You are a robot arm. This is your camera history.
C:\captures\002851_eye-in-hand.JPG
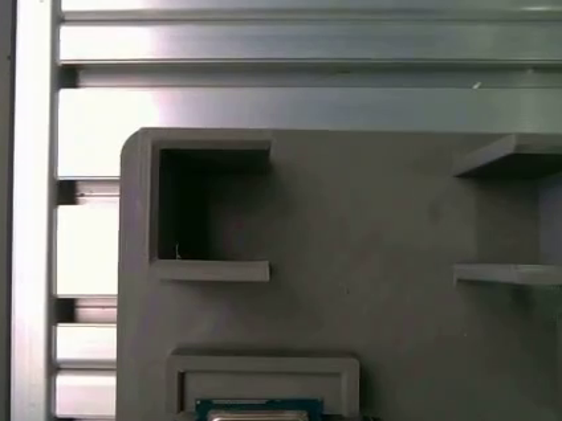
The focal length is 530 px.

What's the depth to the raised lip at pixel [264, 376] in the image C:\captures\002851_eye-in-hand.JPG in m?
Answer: 0.156
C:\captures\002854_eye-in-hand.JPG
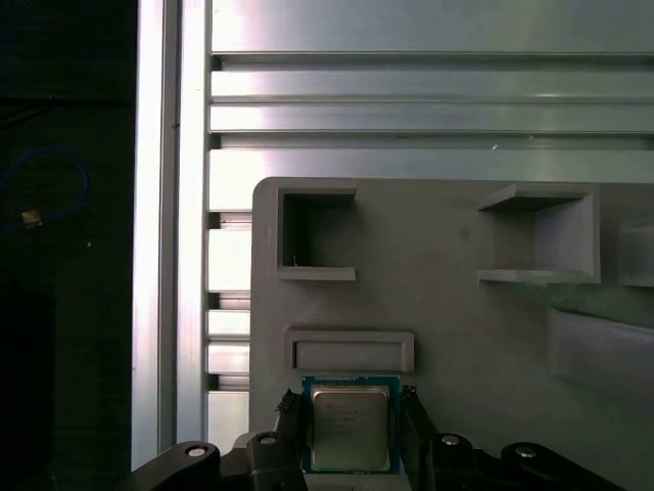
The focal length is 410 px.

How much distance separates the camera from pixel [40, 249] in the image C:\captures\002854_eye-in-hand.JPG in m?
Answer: 1.047
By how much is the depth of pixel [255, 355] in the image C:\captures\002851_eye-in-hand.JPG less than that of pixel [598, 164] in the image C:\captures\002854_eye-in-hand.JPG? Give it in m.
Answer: 0.034
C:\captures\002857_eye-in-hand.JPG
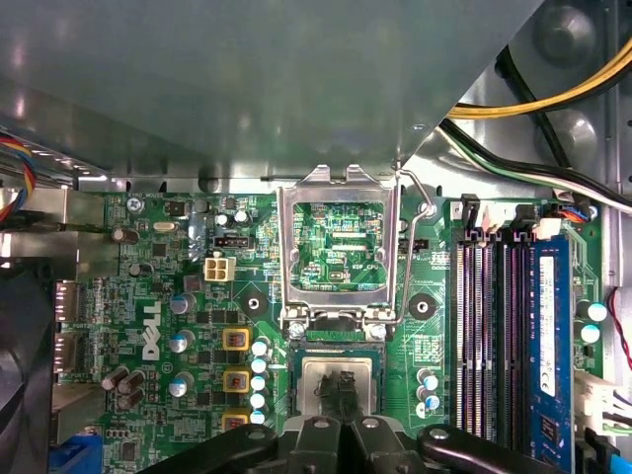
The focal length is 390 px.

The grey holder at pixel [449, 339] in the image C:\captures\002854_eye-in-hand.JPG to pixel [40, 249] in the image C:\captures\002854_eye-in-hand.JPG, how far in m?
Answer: 1.180
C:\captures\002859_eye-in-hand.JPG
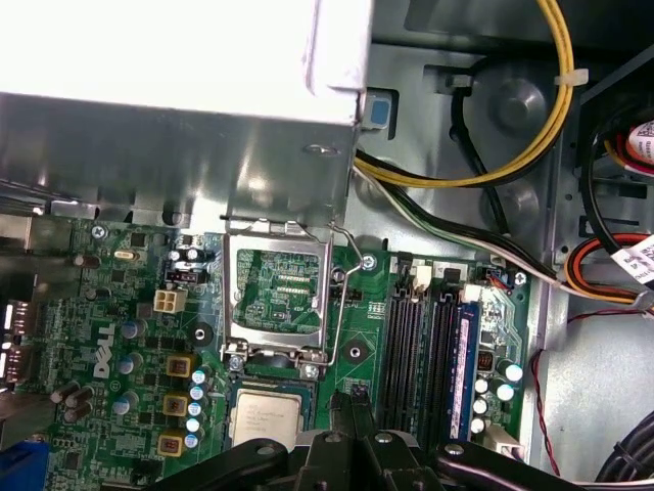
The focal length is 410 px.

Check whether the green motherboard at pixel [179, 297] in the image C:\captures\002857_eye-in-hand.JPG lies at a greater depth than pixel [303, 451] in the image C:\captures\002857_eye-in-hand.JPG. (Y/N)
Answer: Y.
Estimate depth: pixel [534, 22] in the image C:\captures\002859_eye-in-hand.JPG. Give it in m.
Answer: 0.178
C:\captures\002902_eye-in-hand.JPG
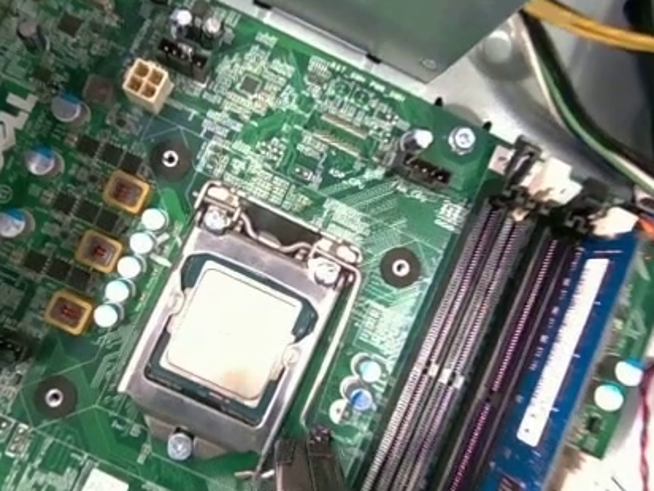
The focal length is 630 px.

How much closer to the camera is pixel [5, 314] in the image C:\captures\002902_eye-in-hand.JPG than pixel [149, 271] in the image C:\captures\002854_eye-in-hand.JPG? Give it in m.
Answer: 0.029
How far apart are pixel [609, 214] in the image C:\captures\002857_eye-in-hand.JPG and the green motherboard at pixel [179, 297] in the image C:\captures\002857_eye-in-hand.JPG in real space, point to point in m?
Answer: 0.201
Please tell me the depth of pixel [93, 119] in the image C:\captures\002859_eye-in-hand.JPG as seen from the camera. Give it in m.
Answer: 0.065
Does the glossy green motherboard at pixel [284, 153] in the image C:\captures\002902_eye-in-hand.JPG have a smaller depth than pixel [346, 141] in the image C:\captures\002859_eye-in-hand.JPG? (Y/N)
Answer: N.
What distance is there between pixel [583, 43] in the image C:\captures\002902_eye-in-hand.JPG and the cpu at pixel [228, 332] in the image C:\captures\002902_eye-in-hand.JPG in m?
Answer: 0.152
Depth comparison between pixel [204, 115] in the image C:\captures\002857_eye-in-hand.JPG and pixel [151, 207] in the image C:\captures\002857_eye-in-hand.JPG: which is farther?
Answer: pixel [151, 207] in the image C:\captures\002857_eye-in-hand.JPG
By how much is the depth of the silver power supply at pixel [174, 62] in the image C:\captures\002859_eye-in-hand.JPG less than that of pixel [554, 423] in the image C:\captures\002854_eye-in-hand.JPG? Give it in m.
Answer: 0.134
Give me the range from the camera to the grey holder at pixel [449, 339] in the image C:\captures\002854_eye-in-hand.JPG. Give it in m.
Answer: 0.191
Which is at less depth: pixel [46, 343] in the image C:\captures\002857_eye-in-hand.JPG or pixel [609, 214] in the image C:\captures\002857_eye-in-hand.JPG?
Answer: pixel [46, 343] in the image C:\captures\002857_eye-in-hand.JPG
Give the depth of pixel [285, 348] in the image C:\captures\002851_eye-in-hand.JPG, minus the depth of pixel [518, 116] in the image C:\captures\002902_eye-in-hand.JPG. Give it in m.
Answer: -0.042
